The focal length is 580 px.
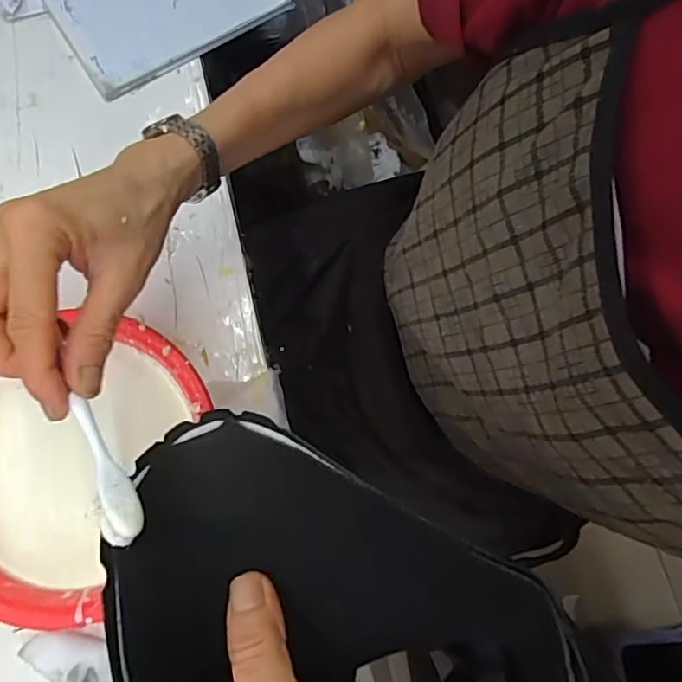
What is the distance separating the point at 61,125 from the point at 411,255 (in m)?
0.347

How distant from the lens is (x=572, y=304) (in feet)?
0.771

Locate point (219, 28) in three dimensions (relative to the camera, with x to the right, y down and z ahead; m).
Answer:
(-0.115, -0.298, 0.510)

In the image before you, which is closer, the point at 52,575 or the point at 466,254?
the point at 466,254

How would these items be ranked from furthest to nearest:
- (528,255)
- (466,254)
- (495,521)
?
(495,521)
(466,254)
(528,255)

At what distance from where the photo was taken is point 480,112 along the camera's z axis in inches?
10.86

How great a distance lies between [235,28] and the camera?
517 millimetres

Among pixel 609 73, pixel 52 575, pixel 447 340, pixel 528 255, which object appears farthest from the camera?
pixel 52 575

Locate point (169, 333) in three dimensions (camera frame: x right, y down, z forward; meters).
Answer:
(-0.142, -0.007, 0.461)

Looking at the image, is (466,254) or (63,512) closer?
(466,254)

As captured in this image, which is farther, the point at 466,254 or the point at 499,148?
the point at 466,254

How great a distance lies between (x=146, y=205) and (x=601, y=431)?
0.725ft

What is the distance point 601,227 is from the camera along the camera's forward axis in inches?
8.73

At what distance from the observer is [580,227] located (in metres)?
0.232

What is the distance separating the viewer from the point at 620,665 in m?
1.046

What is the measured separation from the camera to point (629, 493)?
0.249 m

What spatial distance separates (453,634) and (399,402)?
0.258m

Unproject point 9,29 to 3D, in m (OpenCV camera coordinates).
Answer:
(-0.314, -0.296, 0.483)

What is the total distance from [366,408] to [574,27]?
0.350 m

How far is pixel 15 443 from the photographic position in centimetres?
37.6

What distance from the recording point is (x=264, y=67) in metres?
0.355

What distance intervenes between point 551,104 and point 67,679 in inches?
17.63
